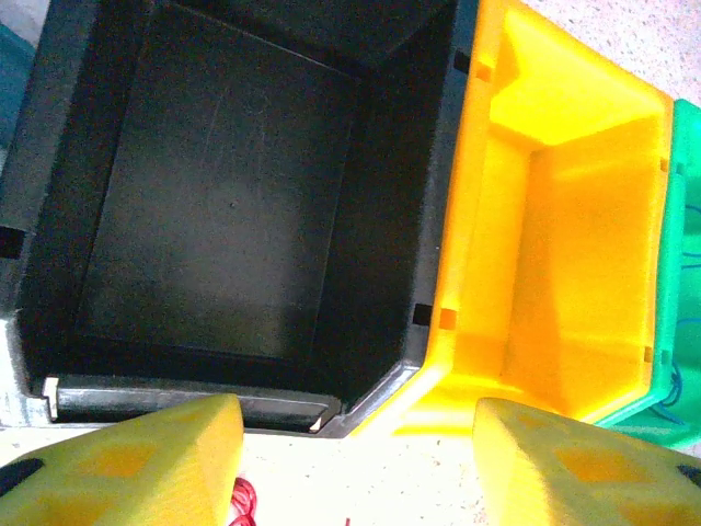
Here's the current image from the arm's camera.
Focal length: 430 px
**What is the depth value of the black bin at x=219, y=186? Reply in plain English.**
Approximately 186 millimetres.

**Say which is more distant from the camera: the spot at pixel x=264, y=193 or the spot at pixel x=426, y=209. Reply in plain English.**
The spot at pixel x=264, y=193 is further away.

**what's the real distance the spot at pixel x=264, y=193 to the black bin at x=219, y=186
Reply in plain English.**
Looks like 20 millimetres.

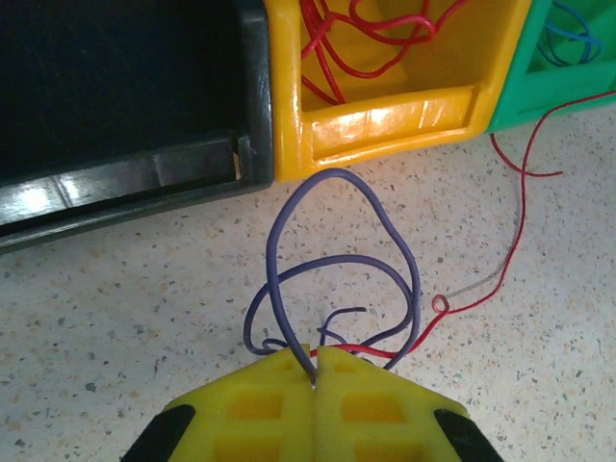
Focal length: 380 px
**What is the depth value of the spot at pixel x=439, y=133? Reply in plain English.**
Approximately 184 millimetres.

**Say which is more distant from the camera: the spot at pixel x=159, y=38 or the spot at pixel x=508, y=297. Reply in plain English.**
The spot at pixel x=508, y=297 is further away.

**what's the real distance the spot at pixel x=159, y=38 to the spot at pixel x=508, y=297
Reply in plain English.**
Looks like 235 millimetres.

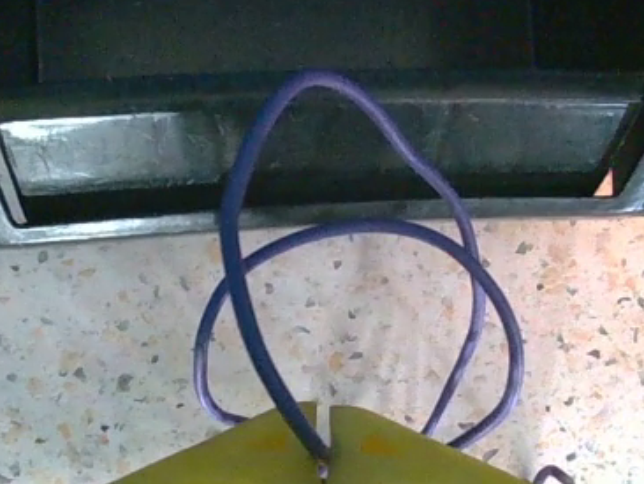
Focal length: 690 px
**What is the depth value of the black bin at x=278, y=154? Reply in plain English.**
Approximately 95 millimetres.

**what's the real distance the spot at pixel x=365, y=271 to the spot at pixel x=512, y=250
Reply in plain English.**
Looks like 31 millimetres.

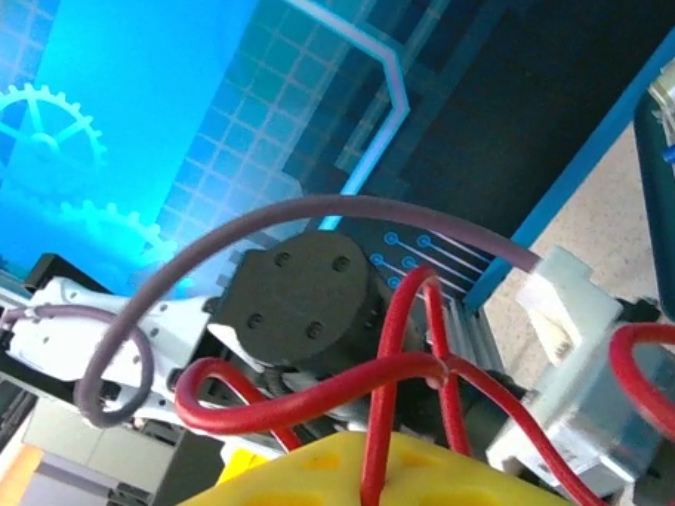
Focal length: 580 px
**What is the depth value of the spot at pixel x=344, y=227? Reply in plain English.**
Approximately 753 millimetres.

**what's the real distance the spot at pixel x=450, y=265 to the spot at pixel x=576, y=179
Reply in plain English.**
Looks like 195 millimetres.

